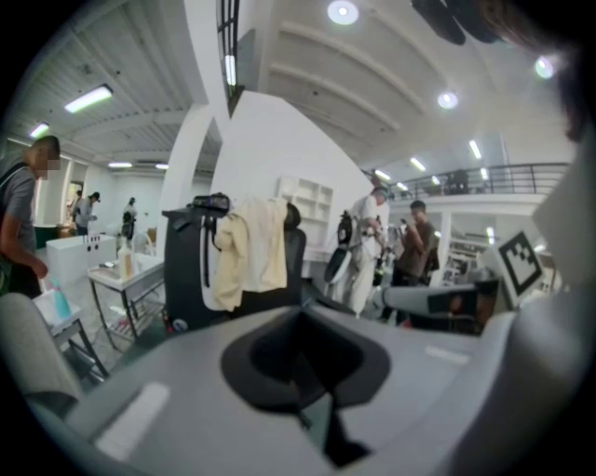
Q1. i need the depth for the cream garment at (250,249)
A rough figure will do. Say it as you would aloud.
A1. Sixty-one centimetres.

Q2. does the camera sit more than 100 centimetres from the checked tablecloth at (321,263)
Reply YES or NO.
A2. Can't see any checked tablecloth.

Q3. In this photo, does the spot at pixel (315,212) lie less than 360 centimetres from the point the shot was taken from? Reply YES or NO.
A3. YES.

